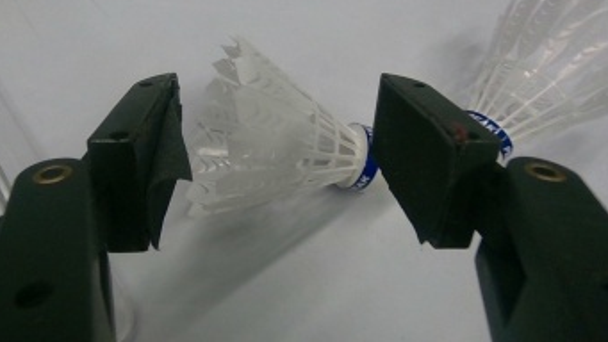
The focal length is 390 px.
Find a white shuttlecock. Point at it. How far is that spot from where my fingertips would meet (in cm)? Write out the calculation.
Where the fingertips would meet: at (275, 111), depth ≈ 10.8 cm
White shuttlecock: at (557, 79), depth ≈ 14.7 cm
Forward = object depth - fingertip depth = 14.7 - 10.8 = 3.9 cm
Right of the fingertips ≈ 11.0 cm
Down from the fingertips ≈ -1.4 cm
Total distance = √(forward² + right² + down²) = √(3.9² + 11.0² + (-1.4)²) = 11.8 cm
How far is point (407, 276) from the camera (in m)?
0.151
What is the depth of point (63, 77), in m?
0.172
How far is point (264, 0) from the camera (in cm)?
20.0
